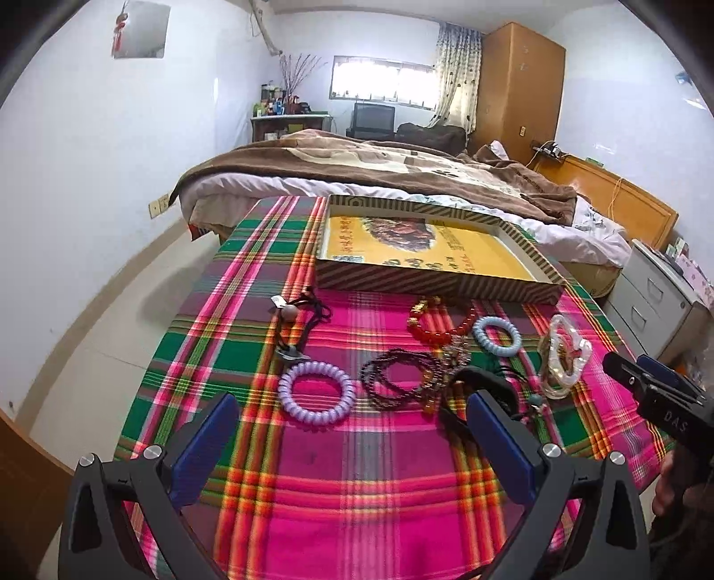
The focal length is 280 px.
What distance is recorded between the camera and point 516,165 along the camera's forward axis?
5.007 ft

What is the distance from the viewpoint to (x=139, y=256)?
1116 mm

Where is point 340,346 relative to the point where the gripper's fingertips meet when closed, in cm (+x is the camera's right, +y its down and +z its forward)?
(-1.1, -0.6, 9.5)

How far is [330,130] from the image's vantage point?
2.395m

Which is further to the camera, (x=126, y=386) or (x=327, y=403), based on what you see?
(x=126, y=386)

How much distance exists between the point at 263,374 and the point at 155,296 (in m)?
1.164

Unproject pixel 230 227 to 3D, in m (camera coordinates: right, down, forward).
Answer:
(-0.391, -0.267, 0.779)

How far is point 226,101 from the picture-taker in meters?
1.532

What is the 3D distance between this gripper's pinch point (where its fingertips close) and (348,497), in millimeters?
73

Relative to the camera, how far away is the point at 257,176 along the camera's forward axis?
0.748 meters

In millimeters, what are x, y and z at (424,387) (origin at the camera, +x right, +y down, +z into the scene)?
(51, 54, 188)

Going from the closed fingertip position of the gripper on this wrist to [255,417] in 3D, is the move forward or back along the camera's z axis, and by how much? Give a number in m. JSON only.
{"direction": "forward", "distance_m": 0.037}

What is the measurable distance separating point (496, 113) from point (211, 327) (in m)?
2.639

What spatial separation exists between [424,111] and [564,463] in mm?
3188

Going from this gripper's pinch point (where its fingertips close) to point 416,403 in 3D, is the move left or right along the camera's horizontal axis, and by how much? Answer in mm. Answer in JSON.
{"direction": "right", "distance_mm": 46}

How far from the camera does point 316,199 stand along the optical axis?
0.515 m

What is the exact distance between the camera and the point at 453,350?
0.697ft

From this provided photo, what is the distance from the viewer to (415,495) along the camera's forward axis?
13.5cm

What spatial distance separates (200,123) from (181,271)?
3.757 ft

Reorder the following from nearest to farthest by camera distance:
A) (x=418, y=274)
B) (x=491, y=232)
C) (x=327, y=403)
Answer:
(x=327, y=403), (x=418, y=274), (x=491, y=232)

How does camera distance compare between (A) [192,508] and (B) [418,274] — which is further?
(B) [418,274]

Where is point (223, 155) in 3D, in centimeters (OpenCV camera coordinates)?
(-46.2, -55.6, 77.9)

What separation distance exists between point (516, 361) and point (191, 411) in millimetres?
282

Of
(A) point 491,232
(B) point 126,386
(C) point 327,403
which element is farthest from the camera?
(B) point 126,386

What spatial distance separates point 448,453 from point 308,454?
0.092 meters

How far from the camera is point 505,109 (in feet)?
5.006

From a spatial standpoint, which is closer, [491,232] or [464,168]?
[491,232]
